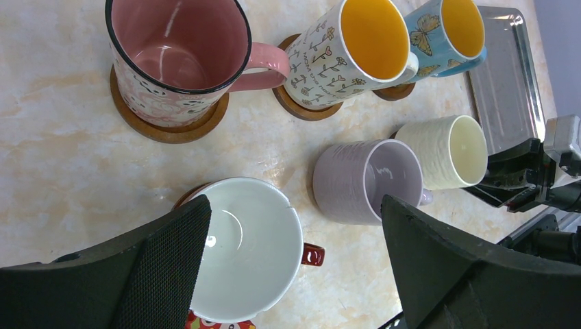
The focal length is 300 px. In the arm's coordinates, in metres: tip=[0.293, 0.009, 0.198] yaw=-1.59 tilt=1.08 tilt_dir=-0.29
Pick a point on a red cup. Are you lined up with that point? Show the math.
Red cup: at (240, 267)
Spot straight below the gripper: (224, 204)
Error right in the image ~ 0.014 m
Error up in the image ~ -0.059 m
Image right, in the arm's axes = (cos(yaw), sin(yaw)) = (cos(-1.59), sin(-1.59)) = (-0.019, -1.000)
Image up, in the arm's axes = (-sin(yaw), cos(yaw)) = (1.000, -0.019)
Move = error right * image right + error up * image up = 0.014 * (-0.019, -1.000) + (-0.059) * (1.000, -0.019) = (-0.059, -0.013) m
Target = tip + move = (0.293, 0.009) + (-0.059, -0.013) = (0.234, -0.004) m
Length of the move = sqrt((-0.059)**2 + (-0.013)**2) = 0.060 m
Lined up (within 0.02 m)? 0.060 >= 0.02, so no
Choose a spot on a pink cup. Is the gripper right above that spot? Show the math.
Pink cup: at (175, 55)
Spot straight below the gripper: (224, 204)
Error right in the image ~ -0.053 m
Error up in the image ~ 0.143 m
Image right, in the arm's axes = (cos(yaw), sin(yaw)) = (cos(-1.59), sin(-1.59)) = (-0.019, -1.000)
Image up, in the arm's axes = (-sin(yaw), cos(yaw)) = (1.000, -0.019)
Move = error right * image right + error up * image up = -0.053 * (-0.019, -1.000) + 0.143 * (1.000, -0.019) = (0.144, 0.050) m
Target = tip + move = (0.293, 0.009) + (0.144, 0.050) = (0.437, 0.059) m
Length of the move = sqrt(0.144**2 + 0.050**2) = 0.152 m
Lined up (within 0.02 m)? 0.152 >= 0.02, so no
